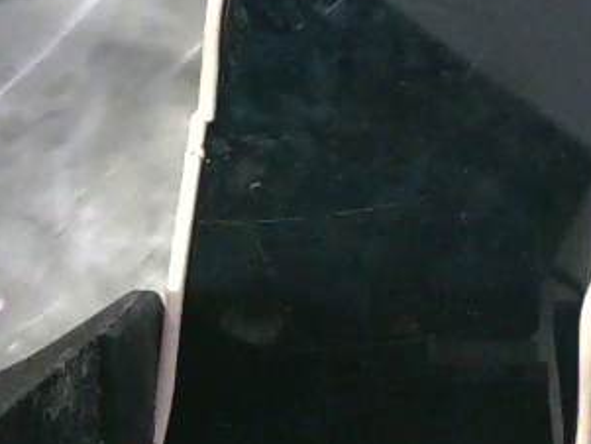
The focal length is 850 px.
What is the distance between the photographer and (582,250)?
0.140 meters

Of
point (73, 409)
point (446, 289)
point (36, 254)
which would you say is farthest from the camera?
point (36, 254)

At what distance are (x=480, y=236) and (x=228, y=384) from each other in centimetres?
5.1

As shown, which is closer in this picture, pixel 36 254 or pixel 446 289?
pixel 446 289

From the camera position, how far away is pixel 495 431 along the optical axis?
14.0 cm

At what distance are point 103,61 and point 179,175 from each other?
36 millimetres

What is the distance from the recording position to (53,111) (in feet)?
0.698

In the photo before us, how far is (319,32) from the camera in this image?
0.505ft

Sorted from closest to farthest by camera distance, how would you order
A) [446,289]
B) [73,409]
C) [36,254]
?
1. [73,409]
2. [446,289]
3. [36,254]

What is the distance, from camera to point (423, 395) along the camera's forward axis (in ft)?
0.470

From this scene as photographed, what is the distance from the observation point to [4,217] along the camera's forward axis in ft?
0.709

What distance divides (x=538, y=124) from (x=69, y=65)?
0.119m

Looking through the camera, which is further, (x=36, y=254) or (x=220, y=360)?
(x=36, y=254)

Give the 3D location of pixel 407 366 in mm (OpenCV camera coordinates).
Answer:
(19, 25, 144)

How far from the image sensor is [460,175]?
145mm

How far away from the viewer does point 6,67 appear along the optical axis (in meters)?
0.221

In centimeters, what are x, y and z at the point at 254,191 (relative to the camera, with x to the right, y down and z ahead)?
(-0.7, -0.5, 15.4)

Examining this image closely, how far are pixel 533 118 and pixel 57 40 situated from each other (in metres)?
0.124

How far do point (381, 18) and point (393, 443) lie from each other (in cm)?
7.4

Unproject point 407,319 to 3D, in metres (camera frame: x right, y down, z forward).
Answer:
(0.019, 0.017, 0.145)

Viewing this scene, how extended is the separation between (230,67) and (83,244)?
68 mm

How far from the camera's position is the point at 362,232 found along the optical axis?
0.149m
